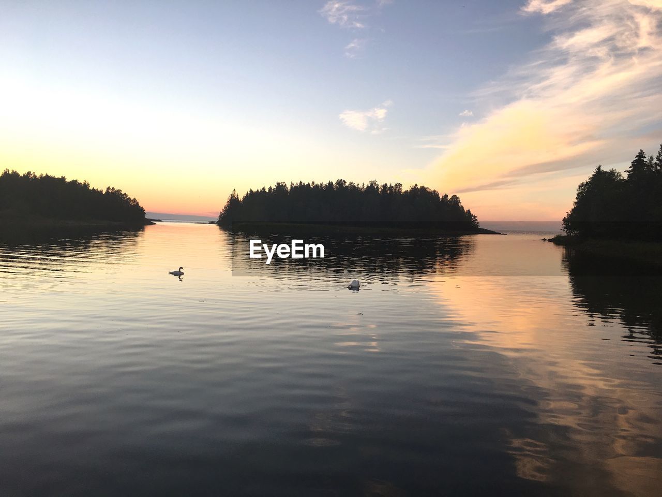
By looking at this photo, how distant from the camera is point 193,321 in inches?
854

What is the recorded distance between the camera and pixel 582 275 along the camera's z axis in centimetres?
5309

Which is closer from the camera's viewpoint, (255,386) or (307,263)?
(255,386)

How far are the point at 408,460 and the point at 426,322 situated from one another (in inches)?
595

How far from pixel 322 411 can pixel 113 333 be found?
39.3 ft

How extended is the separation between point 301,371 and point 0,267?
39.7 metres

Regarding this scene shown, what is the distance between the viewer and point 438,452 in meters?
8.95

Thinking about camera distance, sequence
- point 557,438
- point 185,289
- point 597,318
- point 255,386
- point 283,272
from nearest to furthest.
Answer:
point 557,438 < point 255,386 < point 597,318 < point 185,289 < point 283,272

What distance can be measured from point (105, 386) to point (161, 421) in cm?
334

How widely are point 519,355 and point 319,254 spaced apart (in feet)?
200

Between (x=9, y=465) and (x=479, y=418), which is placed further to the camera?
(x=479, y=418)

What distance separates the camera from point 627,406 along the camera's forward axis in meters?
12.0

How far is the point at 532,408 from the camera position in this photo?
11602 millimetres

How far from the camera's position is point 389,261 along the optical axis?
216ft

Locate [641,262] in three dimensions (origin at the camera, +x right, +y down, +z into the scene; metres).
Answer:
(55.16, 2.53, 77.62)

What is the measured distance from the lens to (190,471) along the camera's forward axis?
798 centimetres

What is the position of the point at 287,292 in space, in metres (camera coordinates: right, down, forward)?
(-3.26, 3.30, 32.97)

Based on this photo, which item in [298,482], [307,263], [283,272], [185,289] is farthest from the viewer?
[307,263]

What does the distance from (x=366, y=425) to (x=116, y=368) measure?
8.52 metres

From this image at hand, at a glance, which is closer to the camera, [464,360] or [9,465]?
[9,465]

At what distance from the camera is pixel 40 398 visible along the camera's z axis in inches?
444

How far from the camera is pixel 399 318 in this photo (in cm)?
2408

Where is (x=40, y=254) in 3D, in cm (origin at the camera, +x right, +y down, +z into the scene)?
(-3615, 80, 5422)
